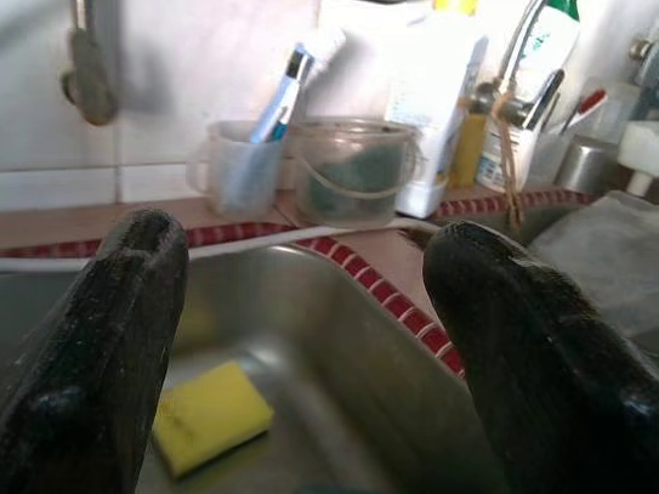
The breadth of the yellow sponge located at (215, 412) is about 0.094m.
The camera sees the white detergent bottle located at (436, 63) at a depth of 0.466m.
